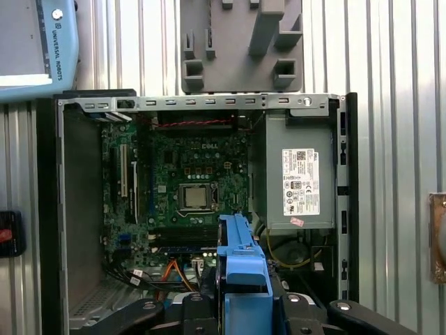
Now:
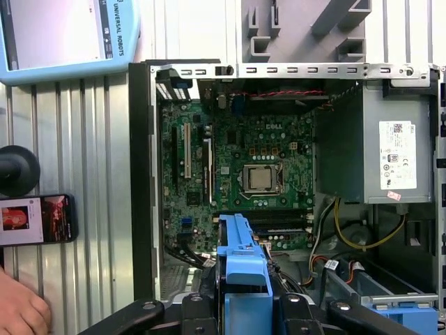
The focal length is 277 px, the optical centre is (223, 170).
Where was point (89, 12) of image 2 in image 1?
[30, 38]
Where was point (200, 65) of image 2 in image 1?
[103, 99]
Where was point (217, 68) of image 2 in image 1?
[119, 101]
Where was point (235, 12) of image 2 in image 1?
[175, 34]
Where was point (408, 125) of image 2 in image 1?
[311, 152]
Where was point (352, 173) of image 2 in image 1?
[263, 198]
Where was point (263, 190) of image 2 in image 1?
[198, 208]
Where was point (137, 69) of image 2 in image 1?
[45, 103]
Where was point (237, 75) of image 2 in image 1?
[138, 108]
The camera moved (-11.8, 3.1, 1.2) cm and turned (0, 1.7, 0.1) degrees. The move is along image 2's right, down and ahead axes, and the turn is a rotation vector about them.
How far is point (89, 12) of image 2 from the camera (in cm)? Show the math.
Match in image 1: (30, 38)
Lens distortion: small
Without the rotation = (30, 38) rotated by (0, -1.7, -0.1) degrees = (17, 36)
Shift in x = 17 - 89 = -72 px
Pixels from centre = 17 - 223 = -206 px
Depth = (focal length × move right - pixels from centre × move ahead) / shift = (277 × (-11.8) - (-206) × 1.2) / (-72) = (-3268.6 - (-247.2)) / (-72) = -3021.4 / (-72) = 42.0 cm
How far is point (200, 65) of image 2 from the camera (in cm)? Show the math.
Match in image 1: (103, 99)
Lens distortion: small
Without the rotation = (103, 99) rotated by (0, -1.7, -0.1) degrees = (93, 98)
Shift in x = 93 - 200 = -107 px
Pixels from centre = 93 - 223 = -130 px
Depth = (focal length × move right - pixels from centre × move ahead) / shift = (277 × (-11.8) - (-130) × 1.2) / (-107) = (-3268.6 - (-156)) / (-107) = -3112.6 / (-107) = 29.1 cm
